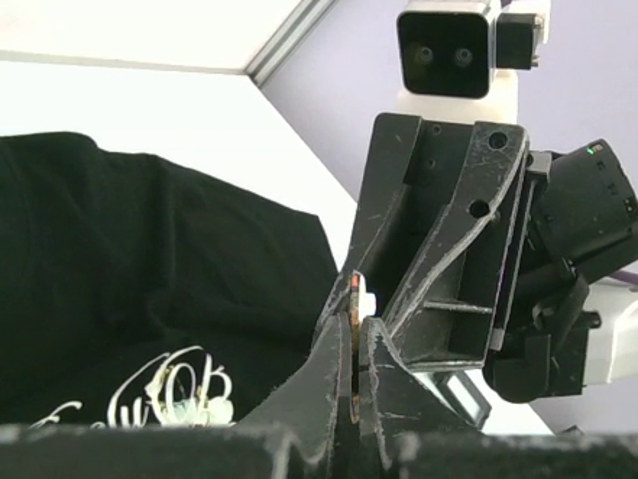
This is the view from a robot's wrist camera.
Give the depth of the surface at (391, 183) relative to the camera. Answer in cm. around 23.9 centimeters
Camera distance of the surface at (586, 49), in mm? around 693 millimeters
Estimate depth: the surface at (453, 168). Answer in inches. around 9.4 inches
